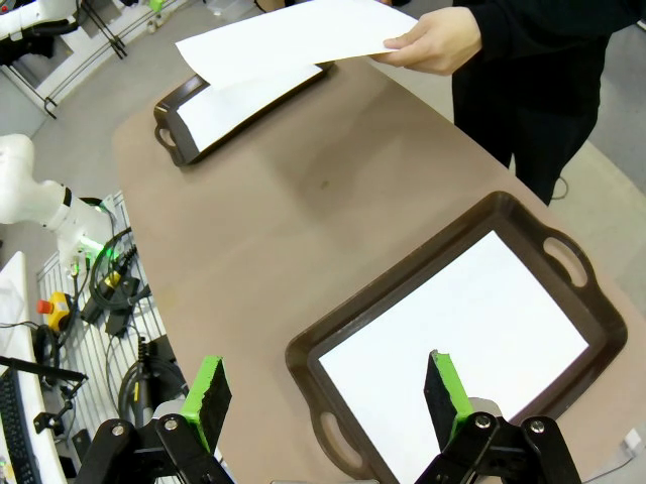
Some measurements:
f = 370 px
Of point (x=13, y=281) and point (x=611, y=394), the one sitting further away is point (x=13, y=281).
Seen from the camera, point (x=446, y=185) lies at a depth of 53 centimeters.
Depth comparison of point (x=174, y=308) and point (x=182, y=198): the farther is point (x=182, y=198).
The depth of point (x=226, y=92) is 77 centimeters.
